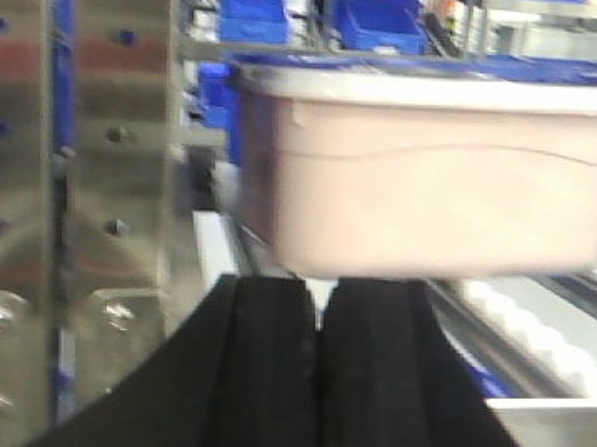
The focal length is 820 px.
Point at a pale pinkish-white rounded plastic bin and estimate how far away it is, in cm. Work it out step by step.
Location: (381, 175)
Endpoints: (433, 275), (445, 79)
Span in the image = sqrt((445 - 433)**2 + (275 - 79)**2) = 196 px
Actual span ~ 14.7 cm
Distance from the camera = focal length * actual span / span in the image = 820 * 14.7 / 196 = 61.5 cm
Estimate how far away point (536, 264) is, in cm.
64.1
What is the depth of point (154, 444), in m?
0.075
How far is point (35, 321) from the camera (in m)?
0.413
